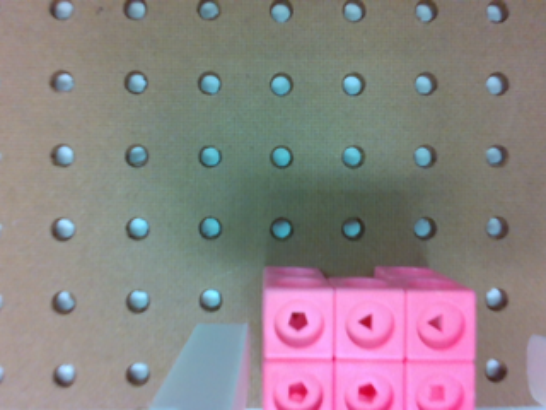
**At what distance from the camera does the spot at pixel (357, 287) appear? No need to be exact.**
144 millimetres

**I'd like to know the distance between the spot at pixel (507, 181) and the spot at pixel (272, 217). No need to be exact.**
82 millimetres

**Find out if the spot at pixel (246, 308) is farther than 280 millimetres from the camera
Reply YES or NO.**
NO

**So how far is the spot at pixel (246, 308) from the spot at pixel (519, 176)? No need to be exact.**
105 millimetres

